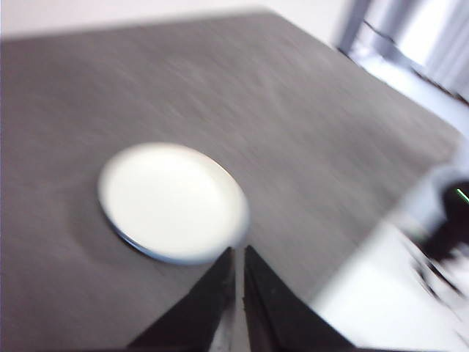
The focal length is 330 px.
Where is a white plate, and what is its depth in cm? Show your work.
Position in the image: (173, 203)
Edge pixels: (103, 168), (242, 237)
Size in the image = sqrt((242 - 103)^2 + (237 - 168)^2) = 155 px
Actual size: about 24.7 cm
Distance = focal length * actual size / size in the image = 330 * 24.7 / 155 = 52.6 cm
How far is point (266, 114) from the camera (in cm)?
75.4
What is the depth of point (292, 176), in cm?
62.7
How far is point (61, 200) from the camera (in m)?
0.47
